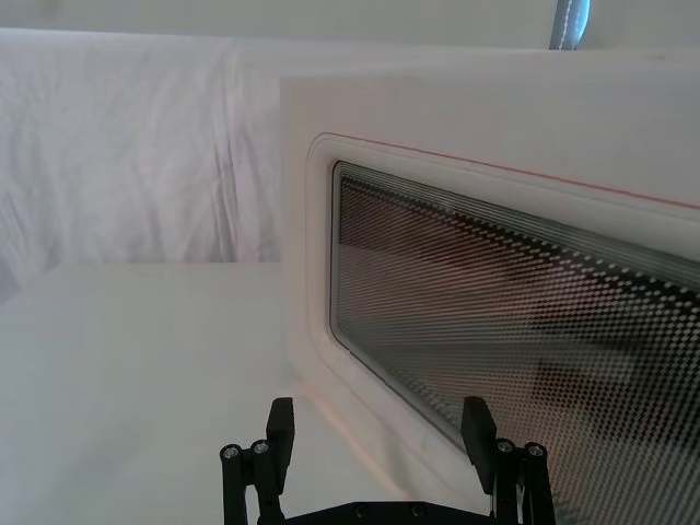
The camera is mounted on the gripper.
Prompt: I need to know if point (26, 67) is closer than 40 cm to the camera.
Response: Nope

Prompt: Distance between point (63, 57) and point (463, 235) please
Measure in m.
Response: Approximately 0.635 m

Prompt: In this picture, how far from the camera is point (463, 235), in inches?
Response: Approximately 7.5 in

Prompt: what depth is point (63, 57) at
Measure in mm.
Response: Approximately 573 mm

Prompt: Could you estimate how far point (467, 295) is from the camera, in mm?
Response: Approximately 197 mm

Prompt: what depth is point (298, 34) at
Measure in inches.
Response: Approximately 32.2 in

